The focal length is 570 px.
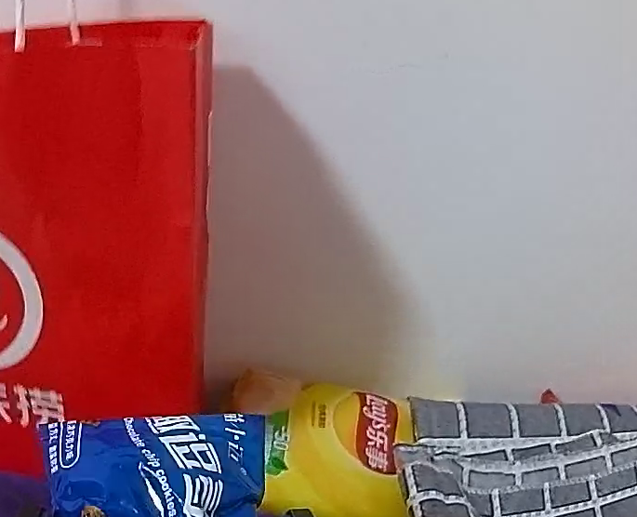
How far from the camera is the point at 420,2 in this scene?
303 millimetres

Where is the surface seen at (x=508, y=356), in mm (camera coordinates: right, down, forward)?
(145, 66, 413)

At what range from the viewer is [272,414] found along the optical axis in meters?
0.345

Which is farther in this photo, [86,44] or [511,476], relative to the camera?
[511,476]

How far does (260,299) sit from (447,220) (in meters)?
0.133

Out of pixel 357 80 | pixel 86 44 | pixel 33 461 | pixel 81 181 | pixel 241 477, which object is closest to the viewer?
pixel 241 477

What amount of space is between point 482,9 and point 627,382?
318 mm

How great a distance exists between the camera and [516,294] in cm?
39.1

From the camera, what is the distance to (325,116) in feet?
1.075

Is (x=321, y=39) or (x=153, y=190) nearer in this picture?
(x=153, y=190)

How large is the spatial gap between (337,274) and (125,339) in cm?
16.3

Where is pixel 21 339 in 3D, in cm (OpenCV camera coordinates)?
(-13.9, 3.6, 24.1)

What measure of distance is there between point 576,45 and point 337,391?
279mm

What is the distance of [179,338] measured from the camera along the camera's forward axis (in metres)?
0.243

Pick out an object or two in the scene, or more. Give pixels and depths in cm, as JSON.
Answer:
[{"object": "red paper bag", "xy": [4, 229], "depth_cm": 21.7}, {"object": "yellow chips bag", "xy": [340, 459], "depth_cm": 33.1}]

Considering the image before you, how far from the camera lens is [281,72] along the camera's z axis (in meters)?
0.314

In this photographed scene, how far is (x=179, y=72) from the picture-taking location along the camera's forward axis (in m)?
0.192

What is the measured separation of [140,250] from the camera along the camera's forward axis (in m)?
0.224
